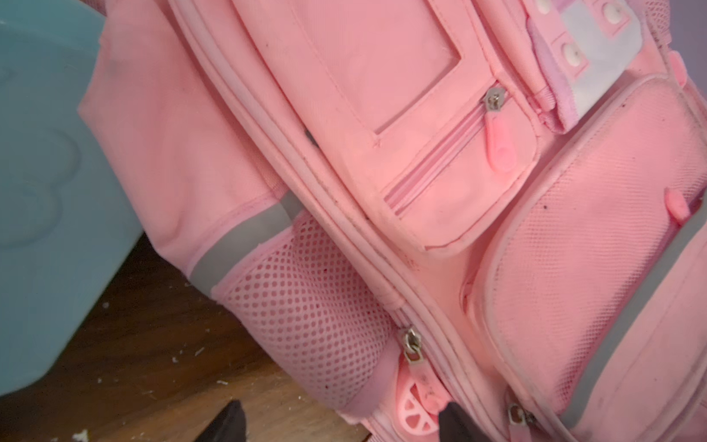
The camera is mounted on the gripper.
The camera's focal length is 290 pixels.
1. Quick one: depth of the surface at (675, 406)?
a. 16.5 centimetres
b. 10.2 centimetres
a
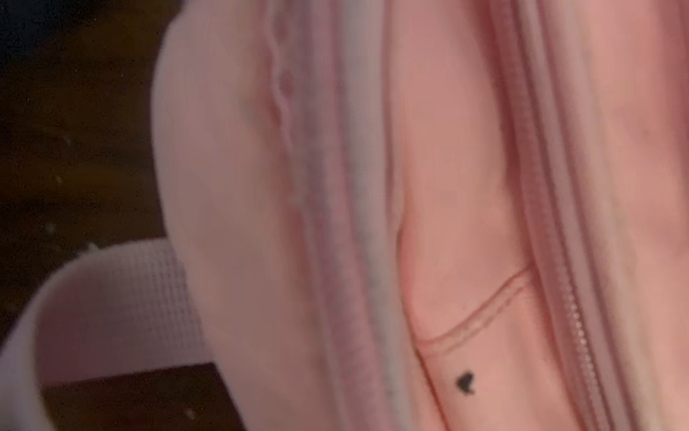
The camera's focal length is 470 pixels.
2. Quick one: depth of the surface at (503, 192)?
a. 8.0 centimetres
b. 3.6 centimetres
a
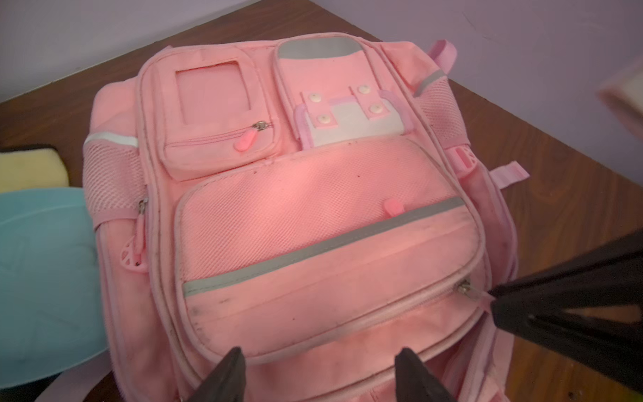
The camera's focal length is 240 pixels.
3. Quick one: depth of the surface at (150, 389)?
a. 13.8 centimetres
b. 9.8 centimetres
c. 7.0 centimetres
a
